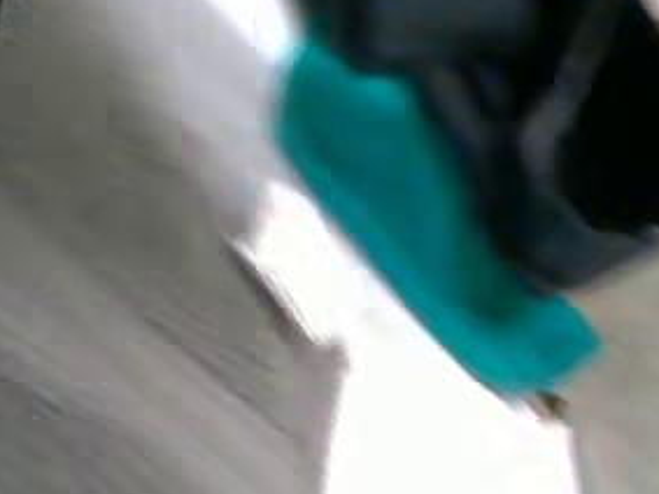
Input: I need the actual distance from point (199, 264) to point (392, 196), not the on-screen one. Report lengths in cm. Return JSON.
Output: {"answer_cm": 14.4}
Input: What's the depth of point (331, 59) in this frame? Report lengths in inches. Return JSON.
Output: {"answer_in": 16.5}
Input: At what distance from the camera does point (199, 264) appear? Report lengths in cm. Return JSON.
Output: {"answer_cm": 29.8}
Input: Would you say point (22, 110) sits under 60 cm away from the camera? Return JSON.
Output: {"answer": true}
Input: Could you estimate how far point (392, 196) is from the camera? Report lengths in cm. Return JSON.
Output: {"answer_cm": 42.0}
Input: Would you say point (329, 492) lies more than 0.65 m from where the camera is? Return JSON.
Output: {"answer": false}
